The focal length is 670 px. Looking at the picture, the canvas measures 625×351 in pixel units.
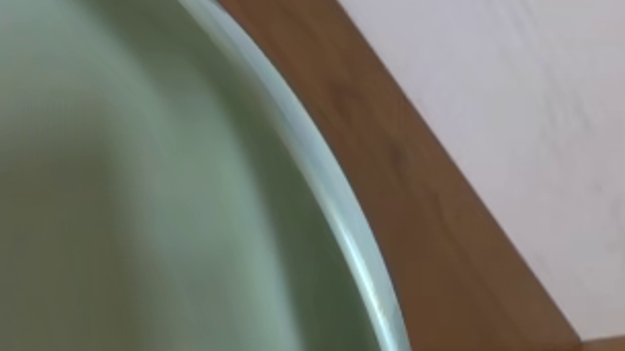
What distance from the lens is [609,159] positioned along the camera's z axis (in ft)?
2.248

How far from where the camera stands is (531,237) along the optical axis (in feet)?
2.622

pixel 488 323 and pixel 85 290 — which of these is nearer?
pixel 85 290

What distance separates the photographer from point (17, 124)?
133 millimetres

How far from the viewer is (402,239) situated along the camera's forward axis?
62.8 cm

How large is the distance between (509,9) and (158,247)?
21.61 inches

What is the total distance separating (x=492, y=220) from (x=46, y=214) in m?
0.709

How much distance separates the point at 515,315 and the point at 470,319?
11.2 cm

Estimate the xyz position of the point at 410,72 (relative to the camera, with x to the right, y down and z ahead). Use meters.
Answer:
(0.104, -0.107, 0.693)

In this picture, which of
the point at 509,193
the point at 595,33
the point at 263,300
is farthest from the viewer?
the point at 509,193

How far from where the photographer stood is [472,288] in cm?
70.5

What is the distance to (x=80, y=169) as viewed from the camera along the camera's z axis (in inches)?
5.15

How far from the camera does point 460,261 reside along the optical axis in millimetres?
702

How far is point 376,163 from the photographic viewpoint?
2.074ft

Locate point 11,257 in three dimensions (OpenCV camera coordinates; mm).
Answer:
(-60, 17, 142)

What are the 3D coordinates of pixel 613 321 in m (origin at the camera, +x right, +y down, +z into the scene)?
(0.411, 0.199, 0.855)

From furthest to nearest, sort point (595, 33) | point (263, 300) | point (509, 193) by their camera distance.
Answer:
point (509, 193) → point (595, 33) → point (263, 300)

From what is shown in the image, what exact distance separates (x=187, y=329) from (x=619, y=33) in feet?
1.890

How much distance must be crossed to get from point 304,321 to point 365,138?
518mm

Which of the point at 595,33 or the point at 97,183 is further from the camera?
the point at 595,33

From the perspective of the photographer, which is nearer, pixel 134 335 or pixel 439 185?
pixel 134 335

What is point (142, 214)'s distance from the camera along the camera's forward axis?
0.128 meters

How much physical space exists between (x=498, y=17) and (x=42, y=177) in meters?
0.554
